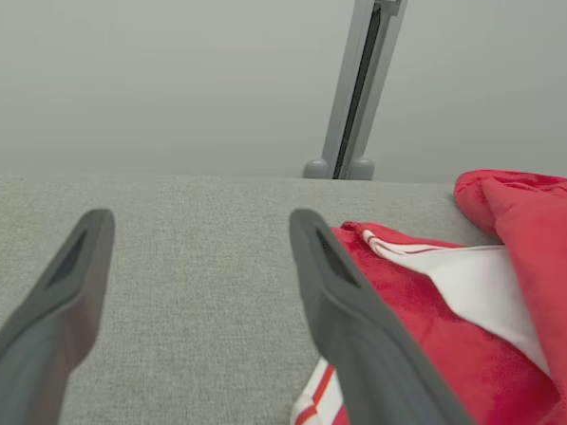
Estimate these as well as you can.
Can you tell how far pixel (335, 412) is from the camera? [cm] Answer in JSON. Answer: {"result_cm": 20.5}
Which is more close to camera, pixel (245, 173) or pixel (326, 340)? Answer in JSON. Answer: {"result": "pixel (326, 340)"}
How far into the scene is pixel (481, 267), counting from the camera? [cm] Answer in JSON. Answer: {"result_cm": 27.9}
Find the distance between pixel (163, 210) and the camera. [cm] Answer in JSON. Answer: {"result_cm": 34.5}
depth from camera for pixel (111, 178)
[cm] Answer in JSON. Answer: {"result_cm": 38.7}
What distance separates pixel (6, 238) from the camera? [cm] Answer in JSON. Answer: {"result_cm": 28.4}
